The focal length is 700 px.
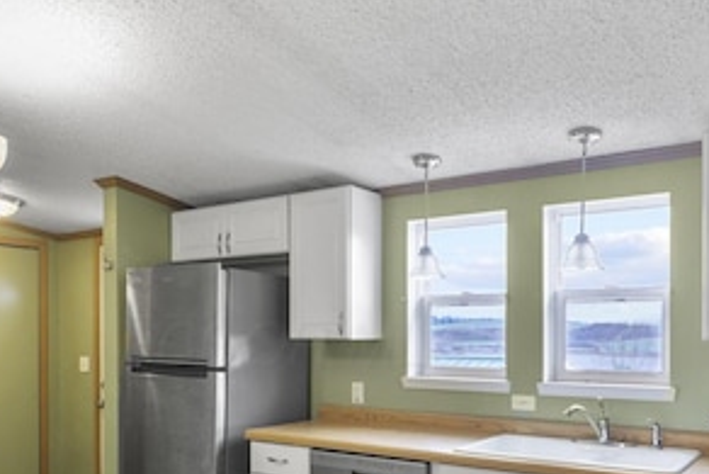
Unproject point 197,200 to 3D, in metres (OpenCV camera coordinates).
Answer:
(-0.94, -0.20, 4.21)

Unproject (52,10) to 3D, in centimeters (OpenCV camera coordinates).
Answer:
(-95, -69, 228)

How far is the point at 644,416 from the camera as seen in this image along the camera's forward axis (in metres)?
3.02

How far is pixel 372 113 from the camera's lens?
2878 mm

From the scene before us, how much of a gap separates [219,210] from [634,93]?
225cm

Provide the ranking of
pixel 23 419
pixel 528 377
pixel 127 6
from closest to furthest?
1. pixel 127 6
2. pixel 528 377
3. pixel 23 419

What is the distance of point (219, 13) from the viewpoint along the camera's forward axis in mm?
2258

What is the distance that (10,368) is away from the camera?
4.93 m

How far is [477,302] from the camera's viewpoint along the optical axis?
3.54 m

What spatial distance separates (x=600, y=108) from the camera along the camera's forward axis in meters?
2.74

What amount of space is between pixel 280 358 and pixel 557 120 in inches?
73.0

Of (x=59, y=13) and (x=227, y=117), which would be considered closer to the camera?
(x=59, y=13)

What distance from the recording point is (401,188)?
3.80 m

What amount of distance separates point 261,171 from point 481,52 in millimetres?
1548

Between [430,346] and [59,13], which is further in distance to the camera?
[430,346]

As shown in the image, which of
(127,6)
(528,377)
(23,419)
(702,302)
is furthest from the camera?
(23,419)

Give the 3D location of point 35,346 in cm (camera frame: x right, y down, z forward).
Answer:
(-242, 83, 513)

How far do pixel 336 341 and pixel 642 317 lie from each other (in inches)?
62.4

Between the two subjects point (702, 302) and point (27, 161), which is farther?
point (27, 161)

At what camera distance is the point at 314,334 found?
362 cm

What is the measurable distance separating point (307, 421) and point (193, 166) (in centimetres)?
151

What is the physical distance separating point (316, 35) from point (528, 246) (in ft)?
5.22

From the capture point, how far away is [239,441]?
3.44 meters
